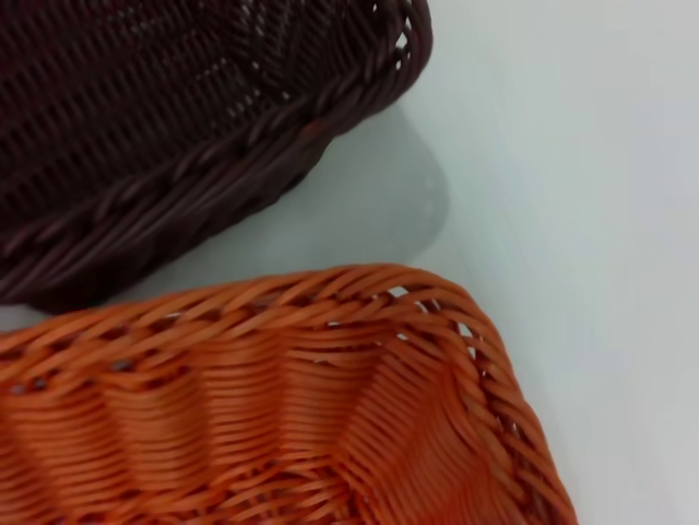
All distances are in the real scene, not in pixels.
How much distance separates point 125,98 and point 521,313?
20.1 centimetres

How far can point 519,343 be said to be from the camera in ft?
0.959

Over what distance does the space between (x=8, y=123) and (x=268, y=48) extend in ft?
0.373

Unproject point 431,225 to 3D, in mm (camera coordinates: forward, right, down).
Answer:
(310, 35, -18)

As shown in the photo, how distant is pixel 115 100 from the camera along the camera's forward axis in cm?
29.3

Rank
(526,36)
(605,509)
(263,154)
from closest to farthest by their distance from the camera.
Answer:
1. (263,154)
2. (605,509)
3. (526,36)

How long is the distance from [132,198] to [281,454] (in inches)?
4.30

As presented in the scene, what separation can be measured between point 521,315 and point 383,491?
10.6cm

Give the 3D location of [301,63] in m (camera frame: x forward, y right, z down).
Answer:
(0.284, -0.024, -0.086)

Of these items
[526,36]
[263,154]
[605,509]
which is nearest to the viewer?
[263,154]

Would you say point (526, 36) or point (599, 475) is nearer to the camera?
point (599, 475)

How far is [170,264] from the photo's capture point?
0.276m

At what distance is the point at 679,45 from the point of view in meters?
0.397

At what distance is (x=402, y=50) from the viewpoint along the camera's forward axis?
22.0 cm

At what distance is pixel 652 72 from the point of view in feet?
1.256

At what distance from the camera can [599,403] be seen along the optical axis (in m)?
0.288

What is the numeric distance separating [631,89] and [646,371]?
16.6 centimetres

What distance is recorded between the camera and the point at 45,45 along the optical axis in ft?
0.973

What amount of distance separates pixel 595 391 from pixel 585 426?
0.017 m

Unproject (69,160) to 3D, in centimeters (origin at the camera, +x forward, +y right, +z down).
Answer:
(27.8, -12.0, -4.3)

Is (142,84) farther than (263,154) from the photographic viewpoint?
Yes

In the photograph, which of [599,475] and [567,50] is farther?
[567,50]

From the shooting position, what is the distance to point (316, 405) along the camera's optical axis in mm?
228
